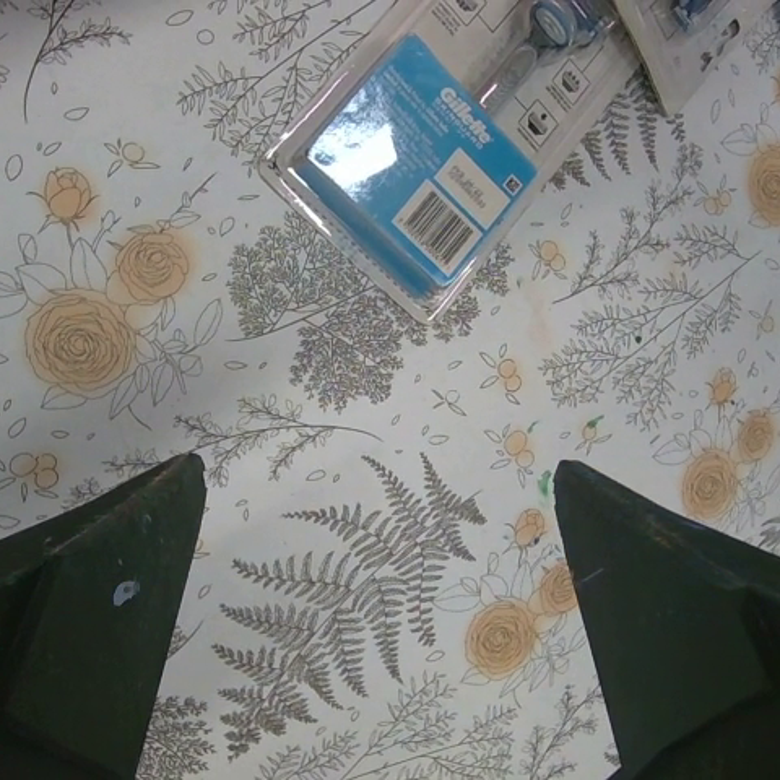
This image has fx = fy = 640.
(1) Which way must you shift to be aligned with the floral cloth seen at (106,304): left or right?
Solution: left
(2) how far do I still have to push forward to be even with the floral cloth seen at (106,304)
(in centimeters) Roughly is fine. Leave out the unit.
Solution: 10
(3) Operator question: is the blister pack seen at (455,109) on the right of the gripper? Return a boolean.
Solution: True
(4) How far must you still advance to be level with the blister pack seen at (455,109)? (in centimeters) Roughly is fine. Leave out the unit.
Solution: 18
